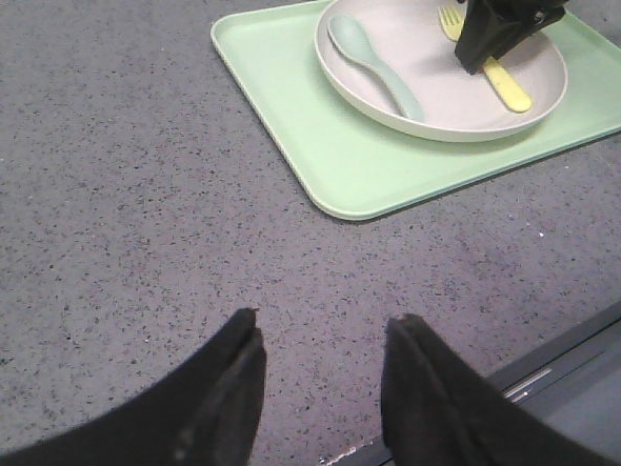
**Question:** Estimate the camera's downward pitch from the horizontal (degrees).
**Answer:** 52°

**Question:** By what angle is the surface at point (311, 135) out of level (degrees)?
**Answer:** 1°

